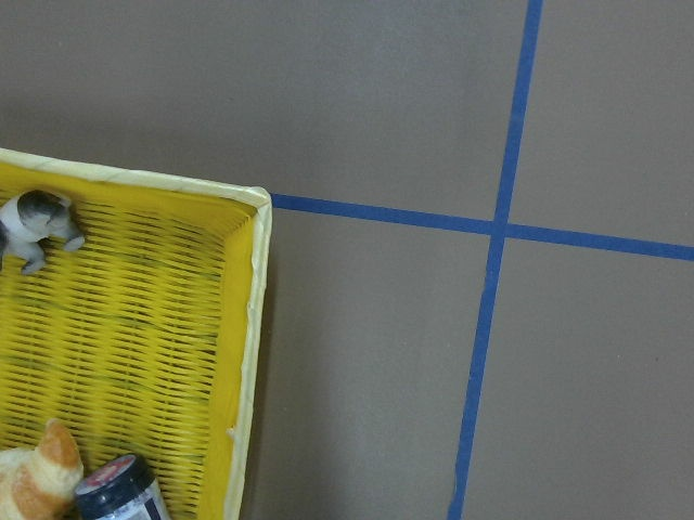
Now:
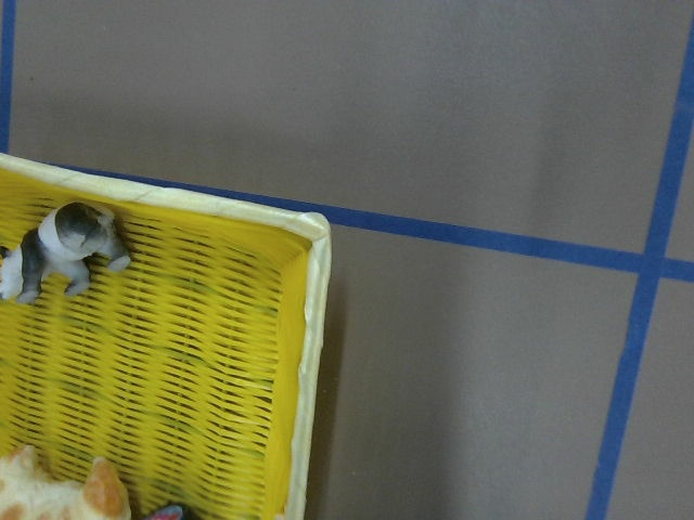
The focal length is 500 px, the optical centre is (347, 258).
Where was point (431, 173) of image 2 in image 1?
[342, 165]
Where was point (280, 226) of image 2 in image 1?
[231, 198]
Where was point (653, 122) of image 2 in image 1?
[495, 129]
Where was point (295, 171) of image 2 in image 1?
[235, 163]
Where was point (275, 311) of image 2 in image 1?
[219, 276]
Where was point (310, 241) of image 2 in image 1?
[255, 208]
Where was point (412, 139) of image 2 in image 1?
[328, 138]
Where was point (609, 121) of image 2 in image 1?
[467, 128]
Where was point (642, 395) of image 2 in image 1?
[498, 324]
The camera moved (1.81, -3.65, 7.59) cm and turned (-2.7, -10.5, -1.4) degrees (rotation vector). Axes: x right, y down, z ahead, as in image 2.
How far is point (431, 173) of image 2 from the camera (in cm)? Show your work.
In image 1: (342, 165)
Lens distortion: small
With the camera's turn undone = (342, 165) rotated by (2.7, 10.5, 1.4) degrees = (438, 140)
Disparity in y = 140 - 173 = -33 px
Pixels from centre = 140 - 258 = -118 px
Depth = (focal length * move down - pixels from centre * move ahead) / disparity = (500 * (-3.65) - (-118) * 7.59) / (-33) = (-1825 - (-895.62)) / (-33) = -929.38 / (-33) = 28.2 cm
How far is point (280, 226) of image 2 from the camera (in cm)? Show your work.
In image 1: (231, 198)
Lens distortion: small
With the camera's turn undone = (231, 198) rotated by (2.7, 10.5, 1.4) degrees = (326, 174)
Disparity in y = 174 - 226 = -52 px
Pixels from centre = 174 - 258 = -84 px
Depth = (focal length * move down - pixels from centre * move ahead) / disparity = (500 * (-3.65) - (-84) * 7.59) / (-52) = (-1825 - (-637.56)) / (-52) = -1187.44 / (-52) = 22.8 cm
